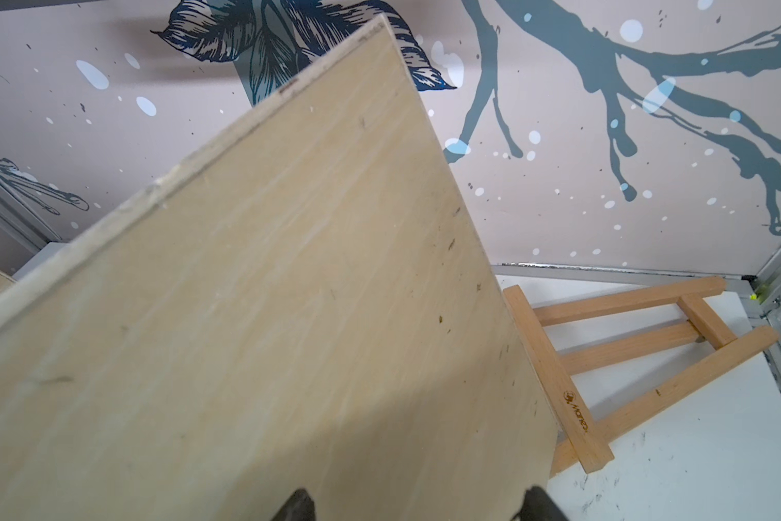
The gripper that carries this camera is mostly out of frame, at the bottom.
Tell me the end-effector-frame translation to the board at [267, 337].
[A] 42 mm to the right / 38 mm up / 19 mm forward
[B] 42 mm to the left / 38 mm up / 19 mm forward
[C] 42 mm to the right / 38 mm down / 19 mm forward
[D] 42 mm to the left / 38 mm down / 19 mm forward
[B] 42 mm to the left / 38 mm up / 19 mm forward

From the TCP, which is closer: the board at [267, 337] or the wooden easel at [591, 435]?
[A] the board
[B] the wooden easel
[A] the board

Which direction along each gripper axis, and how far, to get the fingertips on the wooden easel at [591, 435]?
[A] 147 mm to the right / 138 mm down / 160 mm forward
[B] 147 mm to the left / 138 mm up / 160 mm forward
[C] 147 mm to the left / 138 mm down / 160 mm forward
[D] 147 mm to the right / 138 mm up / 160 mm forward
[A] 147 mm to the right / 138 mm down / 160 mm forward

